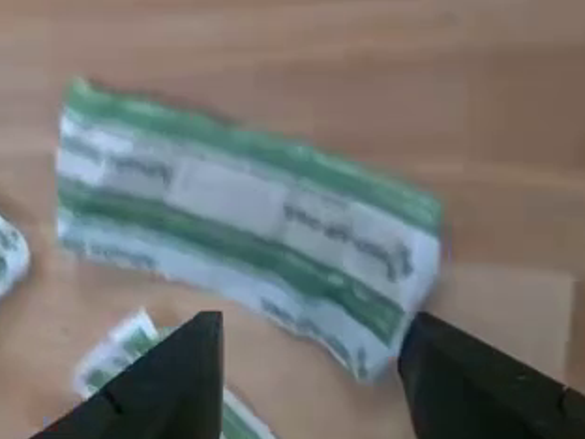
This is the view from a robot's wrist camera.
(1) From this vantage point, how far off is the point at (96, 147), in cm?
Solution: 12.0 cm.
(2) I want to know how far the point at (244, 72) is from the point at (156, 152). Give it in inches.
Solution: 0.9 in.
